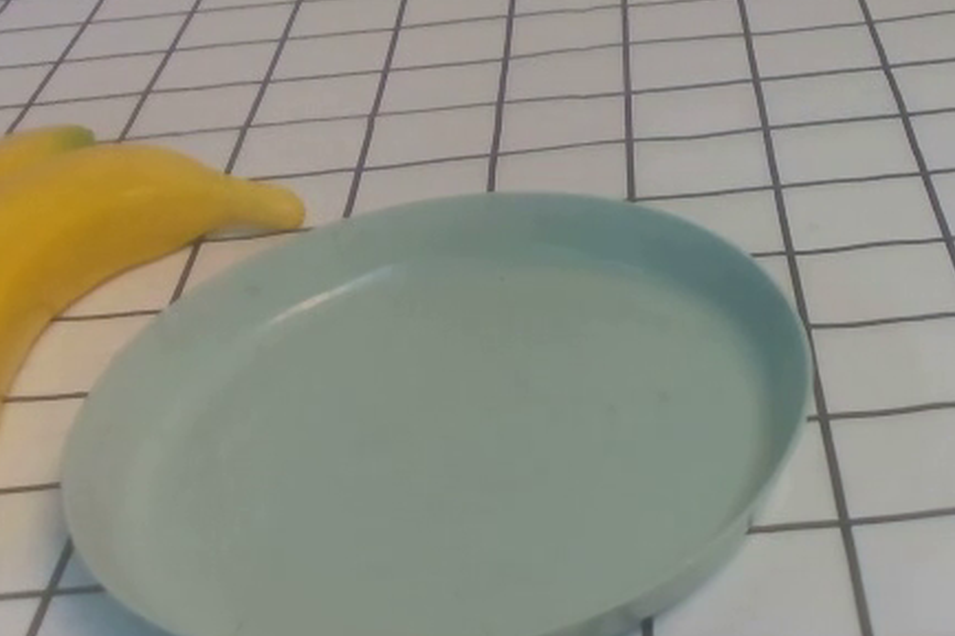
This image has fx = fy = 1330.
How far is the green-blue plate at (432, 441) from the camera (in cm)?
32.9
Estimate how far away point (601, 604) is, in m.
0.309
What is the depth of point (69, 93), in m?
0.542
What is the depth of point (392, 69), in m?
0.531
